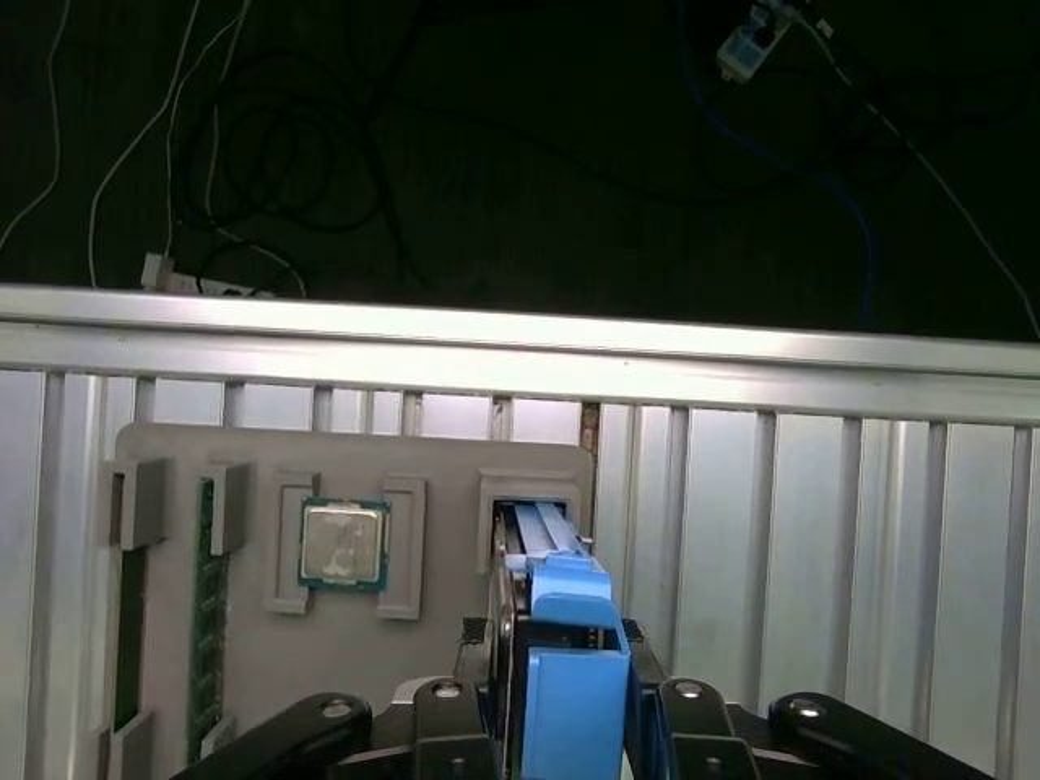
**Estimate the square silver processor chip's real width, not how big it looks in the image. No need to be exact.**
0.04 m

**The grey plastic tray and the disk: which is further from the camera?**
The grey plastic tray

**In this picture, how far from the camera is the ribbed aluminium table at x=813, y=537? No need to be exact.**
0.29 m

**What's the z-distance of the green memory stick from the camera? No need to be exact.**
0.26 m

